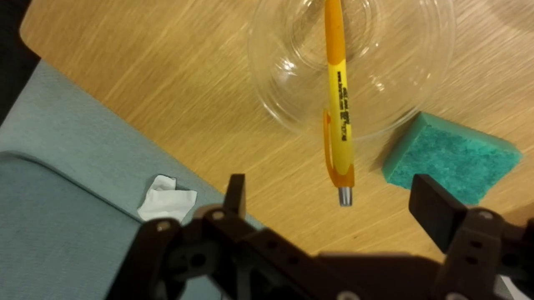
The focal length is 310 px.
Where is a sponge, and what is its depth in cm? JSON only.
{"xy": [444, 150], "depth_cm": 23.6}
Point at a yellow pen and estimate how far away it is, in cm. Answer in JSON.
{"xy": [338, 133], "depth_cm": 16.5}
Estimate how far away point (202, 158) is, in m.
0.29
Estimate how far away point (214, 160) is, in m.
0.29
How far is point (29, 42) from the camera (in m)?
0.23
